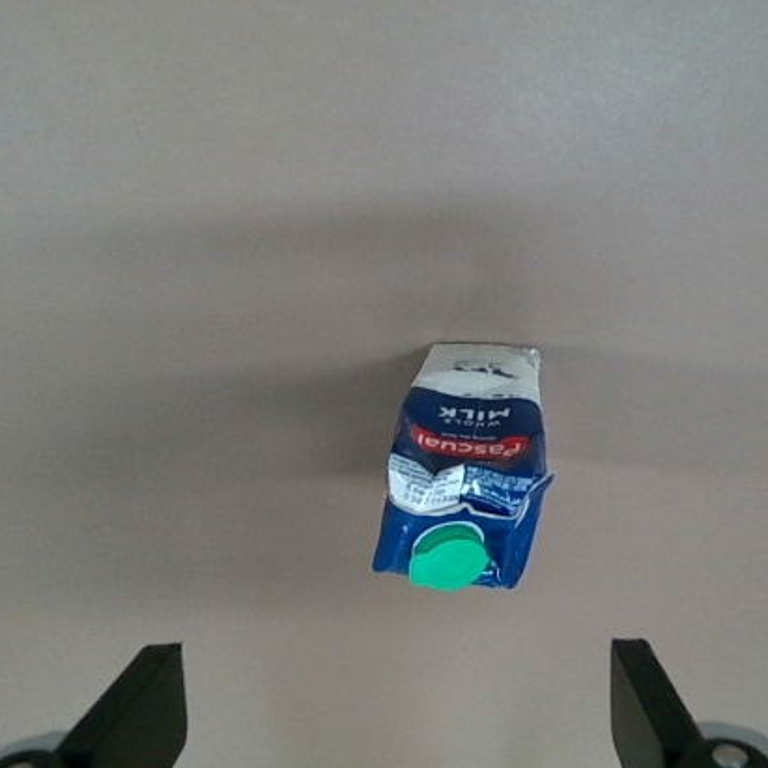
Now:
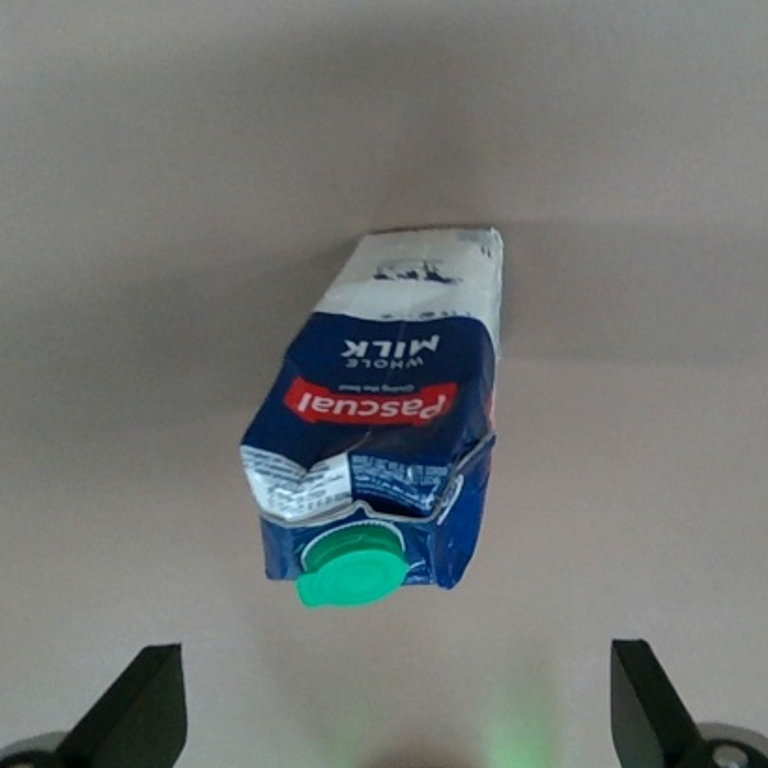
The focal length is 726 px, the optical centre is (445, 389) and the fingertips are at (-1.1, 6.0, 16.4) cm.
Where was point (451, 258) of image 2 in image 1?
[508, 363]
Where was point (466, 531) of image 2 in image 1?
[523, 548]
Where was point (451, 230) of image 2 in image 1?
[501, 346]
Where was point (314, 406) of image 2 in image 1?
[427, 442]
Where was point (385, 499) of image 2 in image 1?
[483, 503]
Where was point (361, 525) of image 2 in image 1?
[460, 524]
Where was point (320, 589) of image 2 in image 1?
[425, 569]
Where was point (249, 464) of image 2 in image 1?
[394, 467]
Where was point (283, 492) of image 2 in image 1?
[417, 487]
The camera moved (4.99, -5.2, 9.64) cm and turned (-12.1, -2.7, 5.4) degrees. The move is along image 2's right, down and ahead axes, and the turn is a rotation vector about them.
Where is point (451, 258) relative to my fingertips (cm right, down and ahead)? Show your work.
Same point in image 1: (508, 363)
Lens distortion: small
Without the rotation = (508, 363) rotated by (12.1, 2.7, -5.4) degrees = (535, 198)
Disparity in x = 535 - 451 = 84 px
Pixels from centre = 535 - 445 = 90 px
Depth = (focal length * move right - pixels from centre * move ahead) / disparity = (726 * 4.99 - 90 * 9.64) / 84 = (3622.74 - 867.6) / 84 = 2755.14 / 84 = 32.8 cm
Right of the camera = (x - centre x) * depth / focal length = (451 - 445) * 32.8 / 726 = 0.3 cm
Down from the camera = (y - centre y) * depth / focal length = (258 - 389) * 32.8 / 726 = -5.9 cm
From the fingertips = (right, down, depth) - fingertips = (0.3, -5.9, 32.8) - (-1.1, 6.0, 16.4) = (1.4, -11.9, 16.4) cm
Is that point where the fingertips would close? no
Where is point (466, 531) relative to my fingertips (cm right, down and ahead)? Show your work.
Same point in image 1: (523, 548)
Lens distortion: small
Without the rotation = (523, 548) rotated by (12.1, 2.7, -5.4) degrees = (563, 383)
Disparity in y = 383 - 531 = -148 px
Pixels from centre = 383 - 389 = -6 px
Depth = (focal length * move down - pixels from centre * move ahead) / disparity = (726 * (-5.2) - (-6) * 9.64) / (-148) = (-3775.2 - (-57.84)) / (-148) = -3717.36 / (-148) = 25.1 cm
Right of the camera = (x - centre x) * depth / focal length = (466 - 445) * 25.1 / 726 = 0.7 cm
Down from the camera = (y - centre y) * depth / focal length = (531 - 389) * 25.1 / 726 = 4.9 cm
From the fingertips = (right, down, depth) - fingertips = (0.7, 4.9, 25.1) - (-1.1, 6.0, 16.4) = (1.8, -1.1, 8.7) cm
Is that point where the fingertips would close? no
